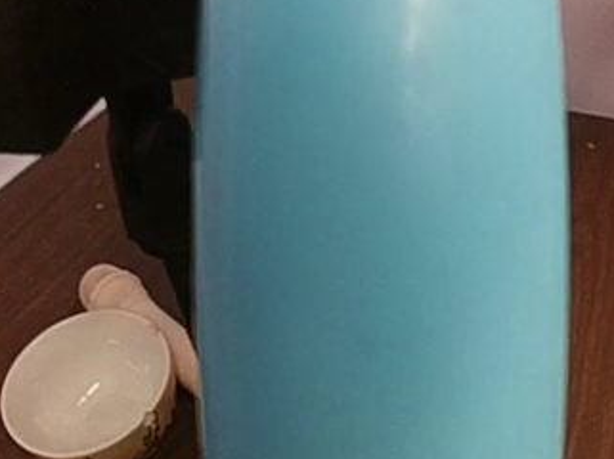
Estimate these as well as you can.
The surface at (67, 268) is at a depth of 568 millimetres.
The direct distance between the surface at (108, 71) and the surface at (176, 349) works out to 316 millimetres.
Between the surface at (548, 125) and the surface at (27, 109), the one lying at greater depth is the surface at (27, 109).
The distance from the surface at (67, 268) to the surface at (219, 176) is 562 millimetres.
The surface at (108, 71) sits 136 millimetres from the camera.
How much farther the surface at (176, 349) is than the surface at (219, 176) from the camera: 377 millimetres.
